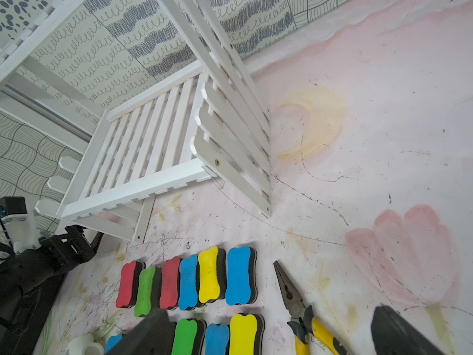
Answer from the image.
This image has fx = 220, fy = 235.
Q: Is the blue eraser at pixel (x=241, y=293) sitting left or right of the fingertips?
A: left
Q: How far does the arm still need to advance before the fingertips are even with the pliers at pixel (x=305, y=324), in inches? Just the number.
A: 4
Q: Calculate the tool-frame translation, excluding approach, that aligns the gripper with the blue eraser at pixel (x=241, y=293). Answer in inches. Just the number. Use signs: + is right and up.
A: -1, -6
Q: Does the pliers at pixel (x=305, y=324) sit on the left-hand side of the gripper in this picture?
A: no
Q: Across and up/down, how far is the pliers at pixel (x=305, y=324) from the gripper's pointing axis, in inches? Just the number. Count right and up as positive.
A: 2, -6
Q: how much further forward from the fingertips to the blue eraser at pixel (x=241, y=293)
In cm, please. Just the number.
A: 14
